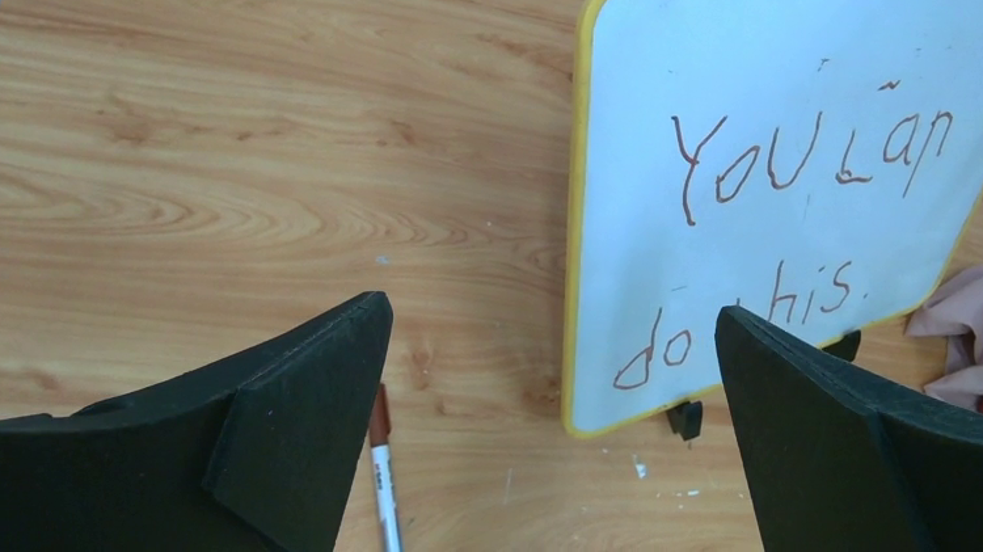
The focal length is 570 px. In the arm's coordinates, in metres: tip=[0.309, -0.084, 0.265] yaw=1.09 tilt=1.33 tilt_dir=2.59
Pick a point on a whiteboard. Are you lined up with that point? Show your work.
Whiteboard: pixel (804, 85)
Where the gripper would land if lowered vertically: (453, 433)
Offset right in the image ~ 0.138 m
Offset up in the image ~ 0.148 m
Image right, in the arm's axes = (cos(yaw), sin(yaw)) = (cos(1.09), sin(1.09)) = (0.462, 0.887)
Image up, in the arm's axes = (-sin(yaw), cos(yaw)) = (-0.887, 0.462)
Move = offset right * image right + offset up * image up = 0.138 * (0.462, 0.887) + 0.148 * (-0.887, 0.462) = (-0.068, 0.191) m
New position = tip + move = (0.309, -0.084) + (-0.068, 0.191) = (0.241, 0.107) m
Distance to move = sqrt((-0.068)**2 + 0.191**2) = 0.203 m
Lined up (within 0.02 m)? 0.203 >= 0.02, so no
